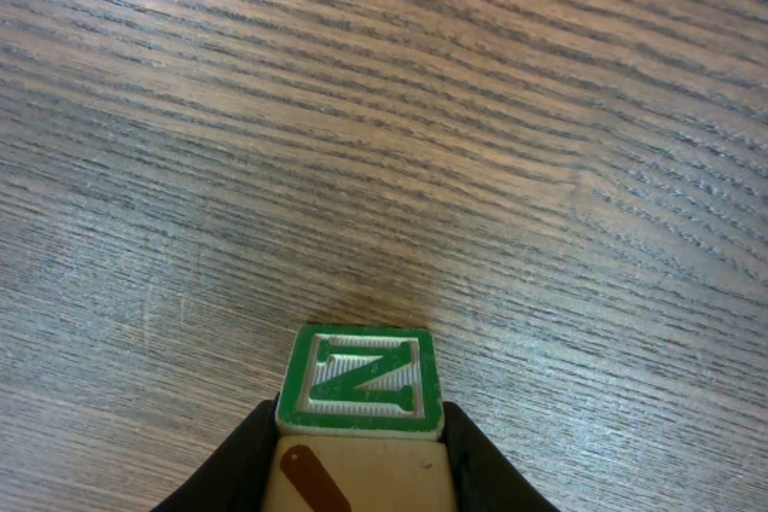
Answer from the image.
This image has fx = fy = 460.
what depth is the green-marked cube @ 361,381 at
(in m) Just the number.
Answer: 0.087
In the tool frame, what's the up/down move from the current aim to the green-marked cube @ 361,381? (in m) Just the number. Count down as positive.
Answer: -0.013
